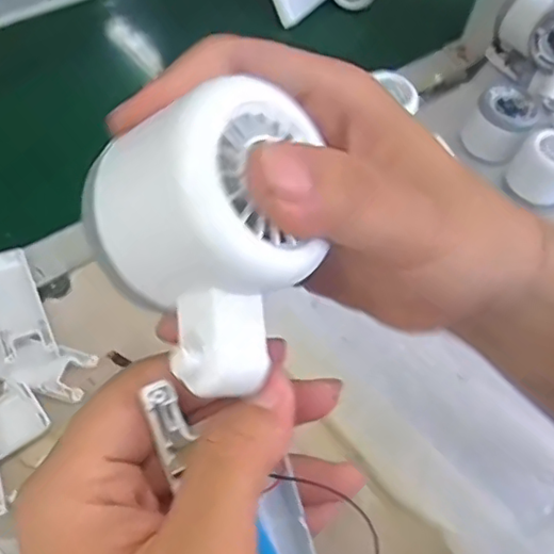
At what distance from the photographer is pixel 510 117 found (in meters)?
0.620

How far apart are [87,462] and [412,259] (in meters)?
0.112

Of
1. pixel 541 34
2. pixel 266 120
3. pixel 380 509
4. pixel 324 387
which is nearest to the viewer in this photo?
pixel 266 120

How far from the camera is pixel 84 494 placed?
0.162 metres

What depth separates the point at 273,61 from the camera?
0.210 m

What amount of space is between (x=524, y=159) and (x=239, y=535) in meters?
0.542

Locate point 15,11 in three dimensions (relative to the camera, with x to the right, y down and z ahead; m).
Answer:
(-0.301, -0.304, 0.725)

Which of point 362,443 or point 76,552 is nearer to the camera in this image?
point 76,552

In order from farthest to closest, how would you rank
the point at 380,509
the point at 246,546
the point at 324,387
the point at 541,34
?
the point at 541,34 → the point at 380,509 → the point at 324,387 → the point at 246,546

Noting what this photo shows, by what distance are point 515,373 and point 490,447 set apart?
0.225 meters

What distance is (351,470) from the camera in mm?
209

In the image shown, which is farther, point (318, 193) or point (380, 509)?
point (380, 509)

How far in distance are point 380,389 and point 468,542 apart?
0.121 meters

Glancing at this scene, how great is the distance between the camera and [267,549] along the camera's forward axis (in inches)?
7.77

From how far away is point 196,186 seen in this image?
0.496 feet

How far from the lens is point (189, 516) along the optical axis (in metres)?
0.152

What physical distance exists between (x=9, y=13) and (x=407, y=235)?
69.7 cm

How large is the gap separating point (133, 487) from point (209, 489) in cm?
2.8

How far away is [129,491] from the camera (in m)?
0.169

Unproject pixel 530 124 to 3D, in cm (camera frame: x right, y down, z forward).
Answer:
(23.6, -14.2, 62.0)

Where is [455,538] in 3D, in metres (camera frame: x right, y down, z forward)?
(0.122, 0.180, 0.428)

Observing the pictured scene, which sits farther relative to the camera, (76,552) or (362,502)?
(362,502)

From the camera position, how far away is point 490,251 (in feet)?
0.696
